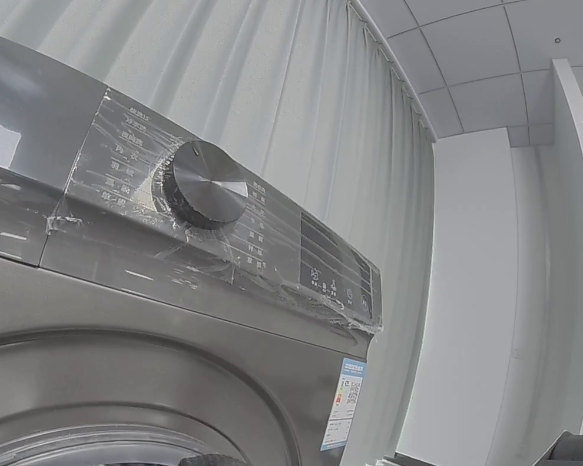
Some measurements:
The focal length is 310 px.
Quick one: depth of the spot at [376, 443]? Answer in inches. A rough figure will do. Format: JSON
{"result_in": 68}
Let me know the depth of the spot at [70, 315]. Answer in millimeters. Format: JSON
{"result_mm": 127}
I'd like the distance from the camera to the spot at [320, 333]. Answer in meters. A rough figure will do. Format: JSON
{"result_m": 0.29}
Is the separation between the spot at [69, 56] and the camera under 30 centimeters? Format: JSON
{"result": false}
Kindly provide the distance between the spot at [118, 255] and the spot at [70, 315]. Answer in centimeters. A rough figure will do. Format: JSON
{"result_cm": 4}
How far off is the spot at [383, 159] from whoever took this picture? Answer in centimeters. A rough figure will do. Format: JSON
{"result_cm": 191}
